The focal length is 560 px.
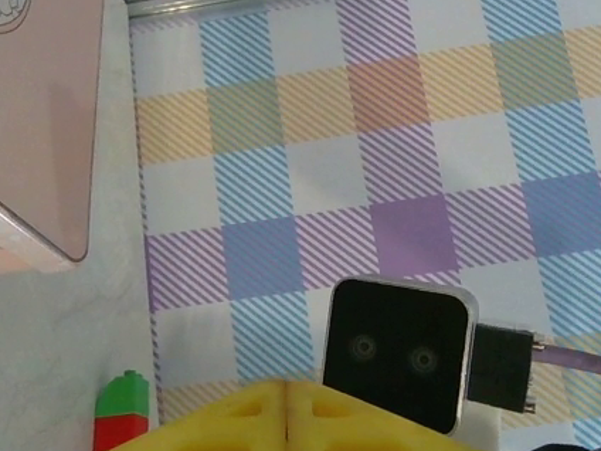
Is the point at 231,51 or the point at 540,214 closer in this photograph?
the point at 540,214

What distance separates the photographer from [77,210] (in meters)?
0.235

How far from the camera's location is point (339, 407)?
81mm

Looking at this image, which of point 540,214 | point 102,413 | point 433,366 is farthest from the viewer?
point 540,214

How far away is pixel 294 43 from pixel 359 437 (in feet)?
2.201

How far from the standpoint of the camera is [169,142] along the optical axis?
0.683 meters

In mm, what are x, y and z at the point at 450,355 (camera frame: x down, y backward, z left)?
(37, -163, -43)

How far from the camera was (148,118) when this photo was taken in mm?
689

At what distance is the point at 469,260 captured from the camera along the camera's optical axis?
0.641 m

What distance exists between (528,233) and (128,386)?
459mm

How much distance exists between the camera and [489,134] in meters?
0.660

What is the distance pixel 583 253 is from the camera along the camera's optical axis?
0.634 m

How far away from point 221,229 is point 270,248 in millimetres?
63

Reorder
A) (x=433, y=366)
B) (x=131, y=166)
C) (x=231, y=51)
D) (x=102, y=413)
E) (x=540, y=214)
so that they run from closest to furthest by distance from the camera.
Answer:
(x=433, y=366) → (x=102, y=413) → (x=131, y=166) → (x=540, y=214) → (x=231, y=51)

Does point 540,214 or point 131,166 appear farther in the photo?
point 540,214

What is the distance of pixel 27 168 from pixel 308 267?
18.51 inches

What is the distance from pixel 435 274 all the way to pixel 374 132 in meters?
0.181

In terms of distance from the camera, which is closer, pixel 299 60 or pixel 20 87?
pixel 20 87

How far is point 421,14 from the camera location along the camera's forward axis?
0.686m

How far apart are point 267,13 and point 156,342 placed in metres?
0.429

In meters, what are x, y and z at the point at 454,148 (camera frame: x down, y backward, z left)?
(-0.092, -0.660, -0.181)

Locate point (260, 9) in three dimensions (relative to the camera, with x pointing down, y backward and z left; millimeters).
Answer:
(-277, -700, 52)

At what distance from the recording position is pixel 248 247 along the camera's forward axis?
0.658 meters
